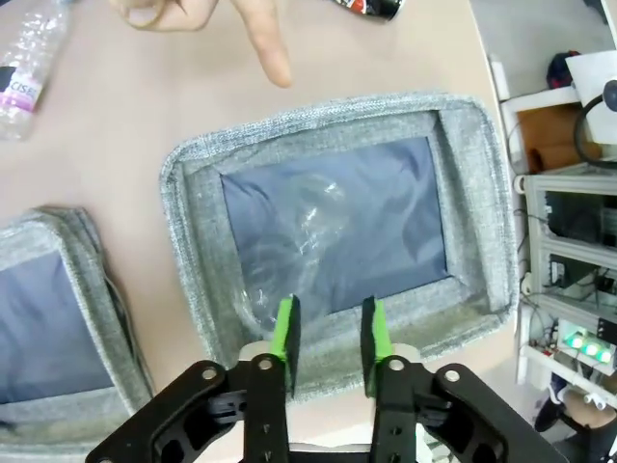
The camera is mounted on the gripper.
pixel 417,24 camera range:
33 cm
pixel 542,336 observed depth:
162 cm
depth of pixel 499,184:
29 cm
